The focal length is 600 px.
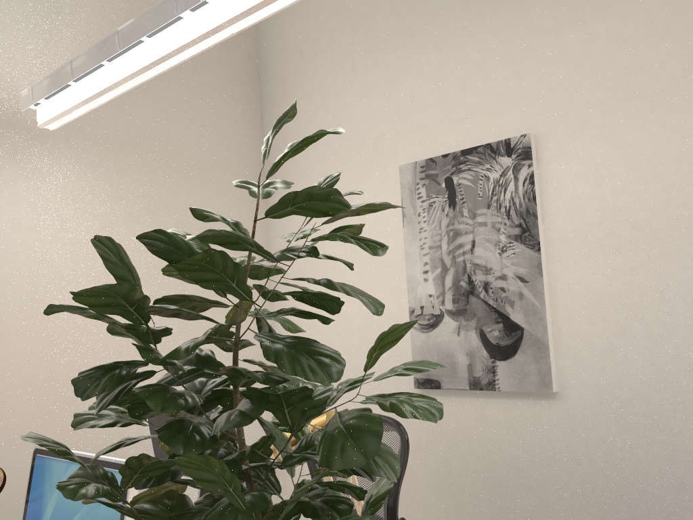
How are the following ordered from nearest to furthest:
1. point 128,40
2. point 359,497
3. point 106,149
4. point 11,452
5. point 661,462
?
1. point 359,497
2. point 128,40
3. point 661,462
4. point 11,452
5. point 106,149

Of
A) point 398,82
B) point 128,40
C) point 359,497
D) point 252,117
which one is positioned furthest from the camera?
point 252,117

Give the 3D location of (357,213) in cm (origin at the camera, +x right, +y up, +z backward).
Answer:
(1, 7, -71)

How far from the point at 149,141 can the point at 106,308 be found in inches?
110

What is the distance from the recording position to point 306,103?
12.2ft

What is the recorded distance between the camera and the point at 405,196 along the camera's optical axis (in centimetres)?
319

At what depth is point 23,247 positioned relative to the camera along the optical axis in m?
2.71

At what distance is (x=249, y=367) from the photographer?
12.1 ft

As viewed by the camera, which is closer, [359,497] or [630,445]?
[359,497]

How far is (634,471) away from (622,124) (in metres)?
1.45

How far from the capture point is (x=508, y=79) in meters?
2.89

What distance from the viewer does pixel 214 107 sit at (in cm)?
368

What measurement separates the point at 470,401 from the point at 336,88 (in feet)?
6.42

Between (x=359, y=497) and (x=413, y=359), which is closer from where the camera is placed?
(x=359, y=497)

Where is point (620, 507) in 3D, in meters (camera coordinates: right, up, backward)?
(1.15, -1.00, -2.52)

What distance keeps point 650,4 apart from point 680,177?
2.44ft

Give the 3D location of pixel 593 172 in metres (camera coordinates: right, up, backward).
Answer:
(1.08, 0.42, -2.63)

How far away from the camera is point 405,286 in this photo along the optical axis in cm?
323

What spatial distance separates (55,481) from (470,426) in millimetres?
1996

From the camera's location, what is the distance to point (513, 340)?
278 cm

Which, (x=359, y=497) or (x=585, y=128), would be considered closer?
(x=359, y=497)

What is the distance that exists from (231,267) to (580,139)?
2367 mm

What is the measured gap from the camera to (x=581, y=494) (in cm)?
262
